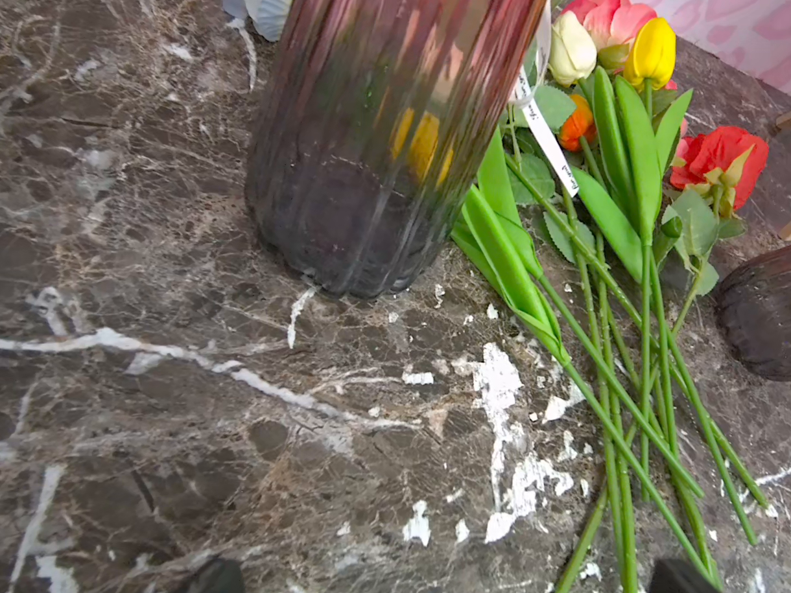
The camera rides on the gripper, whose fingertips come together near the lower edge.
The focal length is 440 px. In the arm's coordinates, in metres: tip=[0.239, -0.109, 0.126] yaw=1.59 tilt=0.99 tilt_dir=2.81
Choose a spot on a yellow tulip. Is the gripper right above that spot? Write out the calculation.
Yellow tulip: pixel (651, 58)
Where the gripper would land: (322, 566)
Offset right in the picture ≈ 0.188 m
Offset up in the picture ≈ 0.318 m
Picture right, in the arm's axes = (cos(yaw), sin(yaw)) = (cos(1.59), sin(1.59)) = (-0.019, 1.000)
Picture up, in the arm's axes = (-sin(yaw), cos(yaw)) = (-1.000, -0.019)
Move = offset right · picture right + offset up · picture up = 0.188 · (-0.019, 1.000) + 0.318 · (-1.000, -0.019) = (-0.322, 0.182) m
Goal = tip + move = (0.239, -0.109) + (-0.322, 0.182) = (-0.083, 0.073) m
Length of the move = √((-0.322)² + 0.182²) = 0.370 m
Lined up (within 0.02 m)? 0.370 ≥ 0.02, so no
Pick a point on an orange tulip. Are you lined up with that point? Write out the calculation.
Orange tulip: pixel (578, 126)
Where the gripper would land: (322, 566)
Offset right in the picture ≈ 0.152 m
Offset up in the picture ≈ 0.280 m
Picture right, in the arm's axes = (cos(yaw), sin(yaw)) = (cos(1.59), sin(1.59)) = (-0.019, 1.000)
Picture up, in the arm's axes = (-sin(yaw), cos(yaw)) = (-1.000, -0.019)
Move = offset right · picture right + offset up · picture up = 0.152 · (-0.019, 1.000) + 0.280 · (-1.000, -0.019) = (-0.283, 0.147) m
Goal = tip + move = (0.239, -0.109) + (-0.283, 0.147) = (-0.044, 0.038) m
Length of the move = √((-0.283)² + 0.147²) = 0.319 m
Lined up (within 0.02 m)? 0.319 ≥ 0.02, so no
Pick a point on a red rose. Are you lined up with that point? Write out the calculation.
Red rose: pixel (712, 150)
Where the gripper would land: (322, 566)
Offset right in the picture ≈ 0.302 m
Offset up in the picture ≈ 0.312 m
Picture right, in the arm's axes = (cos(yaw), sin(yaw)) = (cos(1.59), sin(1.59)) = (-0.019, 1.000)
Picture up, in the arm's axes = (-sin(yaw), cos(yaw)) = (-1.000, -0.019)
Move = offset right · picture right + offset up · picture up = 0.302 · (-0.019, 1.000) + 0.312 · (-1.000, -0.019) = (-0.318, 0.296) m
Goal = tip + move = (0.239, -0.109) + (-0.318, 0.296) = (-0.079, 0.187) m
Length of the move = √((-0.318)² + 0.296²) = 0.434 m
Lined up (within 0.02 m)? 0.434 ≥ 0.02, so no
